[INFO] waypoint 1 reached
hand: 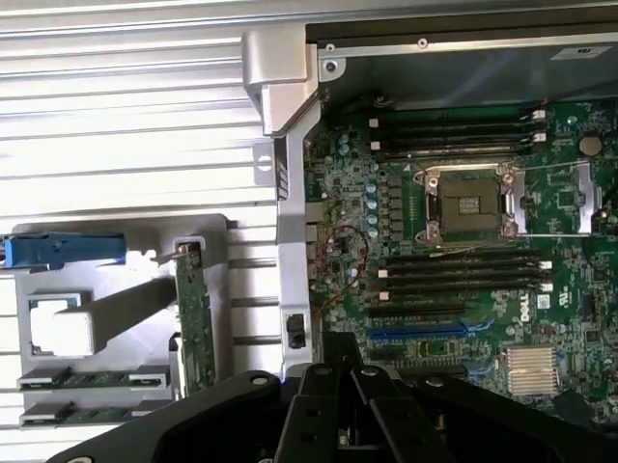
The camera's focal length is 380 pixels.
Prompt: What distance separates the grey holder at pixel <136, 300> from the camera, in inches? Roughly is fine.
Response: The camera is separated from the grey holder at pixel <136, 300> by 12 inches.

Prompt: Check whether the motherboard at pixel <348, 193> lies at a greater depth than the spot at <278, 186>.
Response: Yes.

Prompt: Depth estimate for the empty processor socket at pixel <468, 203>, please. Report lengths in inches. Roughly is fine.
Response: The distance between the lens and the empty processor socket at pixel <468, 203> is 14 inches.

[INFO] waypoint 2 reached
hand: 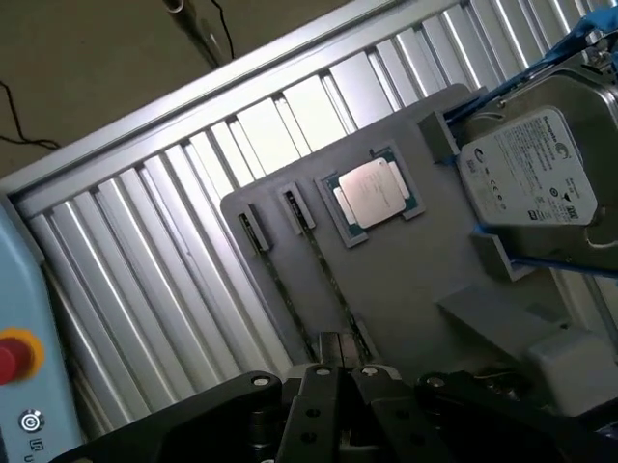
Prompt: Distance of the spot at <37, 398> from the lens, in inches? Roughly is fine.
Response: The spot at <37, 398> has a depth from the camera of 10 inches.

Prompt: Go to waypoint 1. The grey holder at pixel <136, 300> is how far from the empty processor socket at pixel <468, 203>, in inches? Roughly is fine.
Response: The actual distance between the empty processor socket at pixel <468, 203> and the grey holder at pixel <136, 300> is close to 12 inches.

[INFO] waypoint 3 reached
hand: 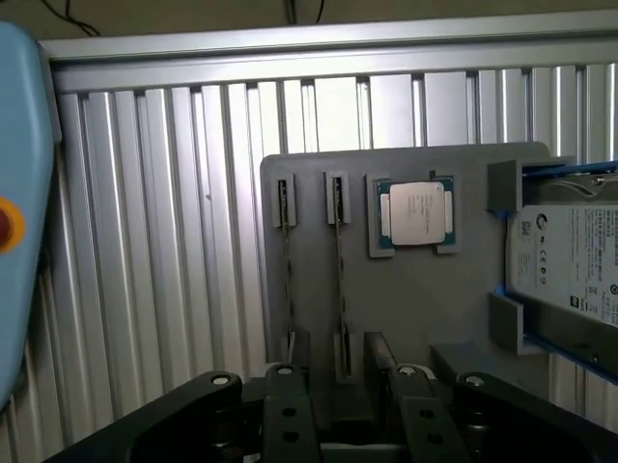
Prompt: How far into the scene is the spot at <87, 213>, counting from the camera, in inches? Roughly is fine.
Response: The spot at <87, 213> sits 11 inches from the camera.

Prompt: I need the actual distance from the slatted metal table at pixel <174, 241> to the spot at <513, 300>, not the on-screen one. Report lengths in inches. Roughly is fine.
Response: Going straight from the slatted metal table at pixel <174, 241> to the spot at <513, 300> covers 9 inches.

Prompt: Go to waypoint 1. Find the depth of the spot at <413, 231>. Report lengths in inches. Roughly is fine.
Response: The depth of the spot at <413, 231> is 14 inches.

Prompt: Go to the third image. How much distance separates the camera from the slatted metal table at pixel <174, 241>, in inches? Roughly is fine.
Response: The slatted metal table at pixel <174, 241> has a depth from the camera of 11 inches.

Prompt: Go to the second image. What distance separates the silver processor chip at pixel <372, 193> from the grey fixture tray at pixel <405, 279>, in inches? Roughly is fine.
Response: The silver processor chip at pixel <372, 193> and the grey fixture tray at pixel <405, 279> sit about 3 inches from each other.

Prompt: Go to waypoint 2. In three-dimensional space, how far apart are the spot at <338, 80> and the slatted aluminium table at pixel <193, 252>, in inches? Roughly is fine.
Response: The direct distance between the spot at <338, 80> and the slatted aluminium table at pixel <193, 252> works out to 7 inches.

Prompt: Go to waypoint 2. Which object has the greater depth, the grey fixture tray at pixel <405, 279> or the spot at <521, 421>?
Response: Of the grey fixture tray at pixel <405, 279> and the spot at <521, 421>, the one sitting further away is the grey fixture tray at pixel <405, 279>.

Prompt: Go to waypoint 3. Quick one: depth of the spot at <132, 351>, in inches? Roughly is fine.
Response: The camera sees the spot at <132, 351> at a depth of 11 inches.

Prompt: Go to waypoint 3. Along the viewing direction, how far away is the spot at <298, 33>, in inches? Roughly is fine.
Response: The estimated depth of the spot at <298, 33> from the camera is 10 inches.

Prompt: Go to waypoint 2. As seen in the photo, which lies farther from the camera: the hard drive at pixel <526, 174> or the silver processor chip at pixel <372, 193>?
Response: For the hard drive at pixel <526, 174> versus the silver processor chip at pixel <372, 193>, the deeper object is the silver processor chip.

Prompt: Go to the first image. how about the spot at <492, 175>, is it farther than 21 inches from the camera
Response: No.

